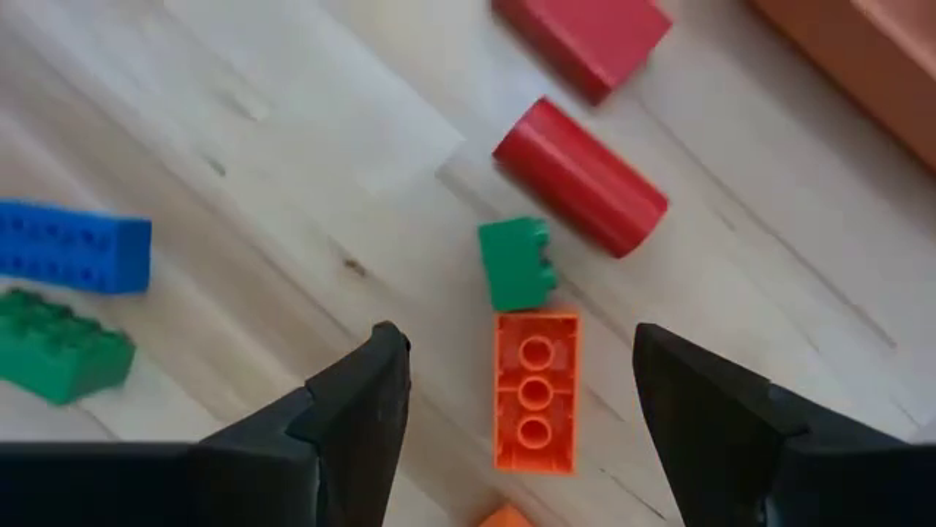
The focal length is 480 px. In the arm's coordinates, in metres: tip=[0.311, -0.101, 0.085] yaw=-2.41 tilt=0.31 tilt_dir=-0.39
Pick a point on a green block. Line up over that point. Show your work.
Green block: pixel (515, 239)
Where the gripper would land: (528, 308)
Error right in the picture ≈ -0.004 m
Error up in the picture ≈ 0.024 m
Picture right, in the arm's axes = (cos(yaw), sin(yaw)) = (cos(-2.41), sin(-2.41)) = (-0.744, -0.668)
Picture up, in the arm's axes = (-sin(yaw), cos(yaw)) = (0.668, -0.744)
Move = error right * picture right + error up * picture up = -0.004 * (-0.744, -0.668) + 0.024 * (0.668, -0.744) = (0.019, -0.015) m
Goal = tip + move = (0.311, -0.101) + (0.019, -0.015) = (0.330, -0.116) m
Length of the move = sqrt(0.019^2 + (-0.015)^2) = 0.024 m
Lined up to begin with (within 0.02 m)? 0.024 >= 0.02, so no
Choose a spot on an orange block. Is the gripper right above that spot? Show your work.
Orange block: pixel (537, 334)
Where the gripper would land: (528, 308)
Error right in the picture ≈ 0.003 m
Error up in the picture ≈ -0.012 m
Picture right, in the arm's axes = (cos(yaw), sin(yaw)) = (cos(-2.41), sin(-2.41)) = (-0.744, -0.668)
Picture up, in the arm's axes = (-sin(yaw), cos(yaw)) = (0.668, -0.744)
Move = error right * picture right + error up * picture up = 0.003 * (-0.744, -0.668) + (-0.012) * (0.668, -0.744) = (-0.010, 0.007) m
Goal = tip + move = (0.311, -0.101) + (-0.010, 0.007) = (0.301, -0.094) m
Length of the move = sqrt((-0.010)^2 + 0.007^2) = 0.012 m
Lined up (within 0.02 m)? 0.012 < 0.02, so yes
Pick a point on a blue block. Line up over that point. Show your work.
Blue block: pixel (73, 249)
Where the gripper would land: (528, 308)
Error right in the picture ≈ -0.190 m
Error up in the picture ≈ 0.019 m
Picture right, in the arm's axes = (cos(yaw), sin(yaw)) = (cos(-2.41), sin(-2.41)) = (-0.744, -0.668)
Picture up, in the arm's axes = (-sin(yaw), cos(yaw)) = (0.668, -0.744)
Move = error right * picture right + error up * picture up = -0.190 * (-0.744, -0.668) + 0.019 * (0.668, -0.744) = (0.154, 0.113) m
Goal = tip + move = (0.311, -0.101) + (0.154, 0.113) = (0.465, 0.012) m
Length of the move = sqrt(0.154^2 + 0.113^2) = 0.191 m
Lined up to begin with (within 0.02 m)? 0.191 >= 0.02, so no
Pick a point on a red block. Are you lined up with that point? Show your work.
Red block: pixel (553, 158)
Where the gripper would land: (528, 308)
Error right in the picture ≈ 0.009 m
Error up in the picture ≈ 0.051 m
Picture right, in the arm's axes = (cos(yaw), sin(yaw)) = (cos(-2.41), sin(-2.41)) = (-0.744, -0.668)
Picture up, in the arm's axes = (-sin(yaw), cos(yaw)) = (0.668, -0.744)
Move = error right * picture right + error up * picture up = 0.009 * (-0.744, -0.668) + 0.051 * (0.668, -0.744) = (0.027, -0.044) m
Goal = tip + move = (0.311, -0.101) + (0.027, -0.044) = (0.338, -0.145) m
Length of the move = sqrt(0.027^2 + (-0.044)^2) = 0.052 m
Lined up (within 0.02 m)? 0.052 >= 0.02, so no
